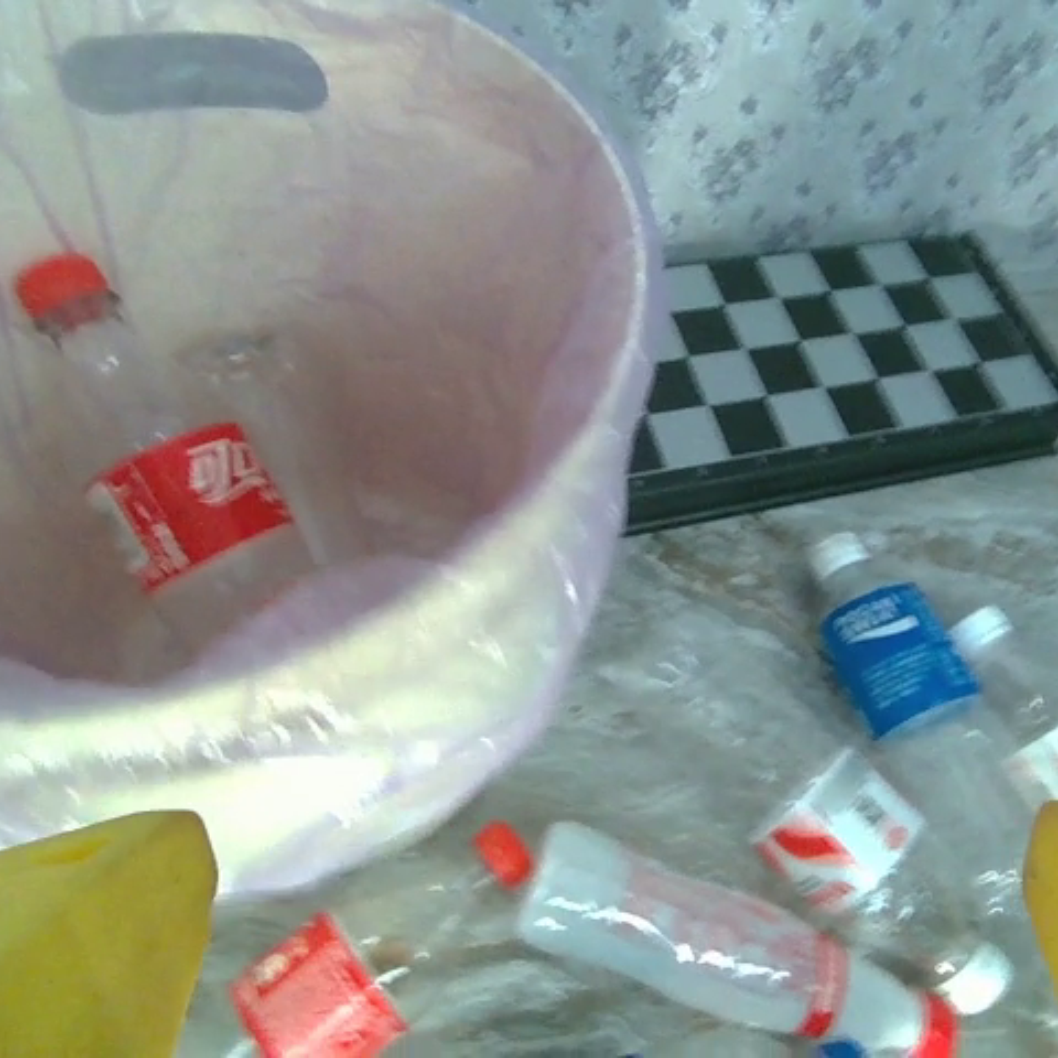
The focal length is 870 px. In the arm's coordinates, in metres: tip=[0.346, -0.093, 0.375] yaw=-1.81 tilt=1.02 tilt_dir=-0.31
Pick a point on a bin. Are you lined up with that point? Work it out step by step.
Bin: pixel (547, 552)
Going straight down, the gripper lands at: (520, 1028)
Offset right in the picture ≈ -0.006 m (measured parallel to the ground, though from here the point appears right of the landing spot)
Offset up in the picture ≈ 0.077 m
Picture right, in the arm's axes = (cos(yaw), sin(yaw)) = (cos(-1.81), sin(-1.81)) = (-0.237, -0.972)
Picture up, in the arm's axes = (-sin(yaw), cos(yaw)) = (0.972, -0.237)
Move = offset right * picture right + offset up * picture up = -0.006 * (-0.237, -0.972) + 0.077 * (0.972, -0.237) = (0.076, -0.012) m
Goal = tip + move = (0.346, -0.093) + (0.076, -0.012) = (0.422, -0.105) m
Distance to move = sqrt(0.076^2 + (-0.012)^2) = 0.077 m
Lined up (within 0.02 m)? 0.077 >= 0.02, so no
